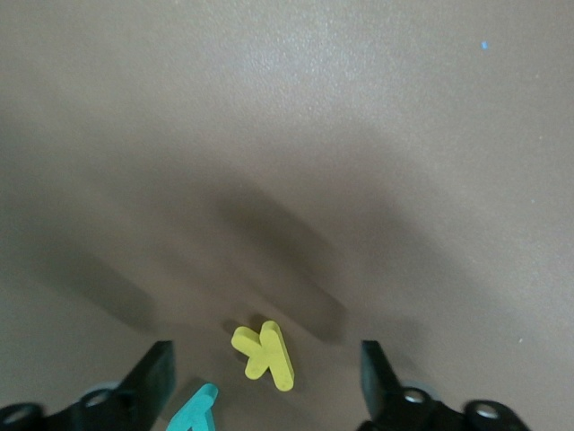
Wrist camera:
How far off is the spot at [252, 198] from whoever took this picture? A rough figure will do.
roughly 6in

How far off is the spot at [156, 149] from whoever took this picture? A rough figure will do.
roughly 6in

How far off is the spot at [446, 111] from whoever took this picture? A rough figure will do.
roughly 5in

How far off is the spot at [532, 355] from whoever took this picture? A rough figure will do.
roughly 6in

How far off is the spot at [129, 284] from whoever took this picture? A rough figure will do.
roughly 6in

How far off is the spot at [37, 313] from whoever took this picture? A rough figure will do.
roughly 7in

